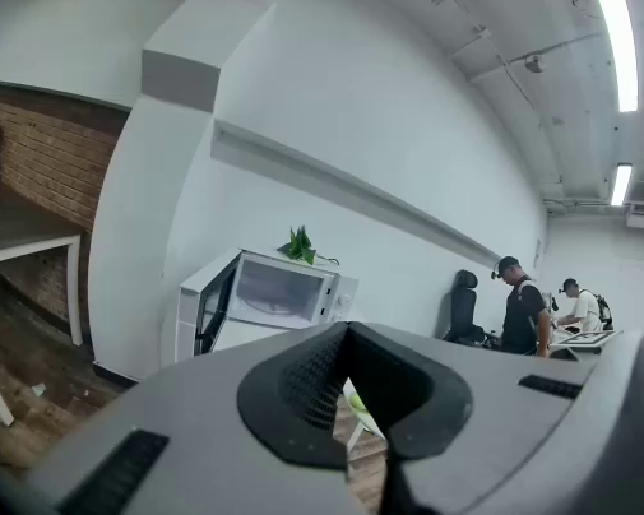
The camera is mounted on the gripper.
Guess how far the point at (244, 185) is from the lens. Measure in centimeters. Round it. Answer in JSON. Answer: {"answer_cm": 92}
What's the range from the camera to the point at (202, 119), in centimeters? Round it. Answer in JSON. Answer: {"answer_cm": 64}
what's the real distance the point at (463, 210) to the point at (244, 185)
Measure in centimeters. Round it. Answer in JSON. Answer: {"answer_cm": 157}
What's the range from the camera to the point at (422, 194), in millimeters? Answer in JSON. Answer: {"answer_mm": 1086}
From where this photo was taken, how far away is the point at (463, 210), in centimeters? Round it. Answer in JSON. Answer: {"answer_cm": 126}
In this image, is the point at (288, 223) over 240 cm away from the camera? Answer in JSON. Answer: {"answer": false}
